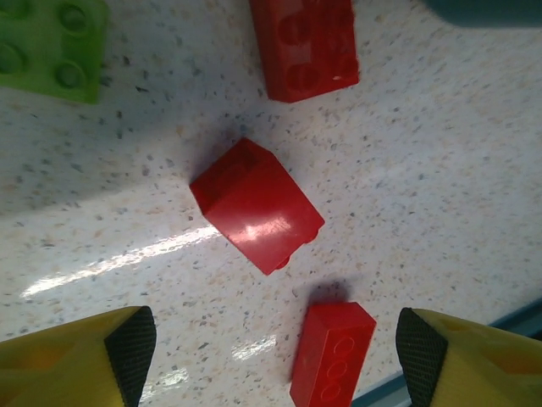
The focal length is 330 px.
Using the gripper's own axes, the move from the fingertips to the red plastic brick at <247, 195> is 1.0 cm to the left, 2.3 cm up and 3.5 cm forward.
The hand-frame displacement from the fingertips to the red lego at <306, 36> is 1.0 cm to the right, 7.3 cm up and 6.0 cm forward.
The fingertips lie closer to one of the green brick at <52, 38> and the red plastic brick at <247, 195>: the red plastic brick.
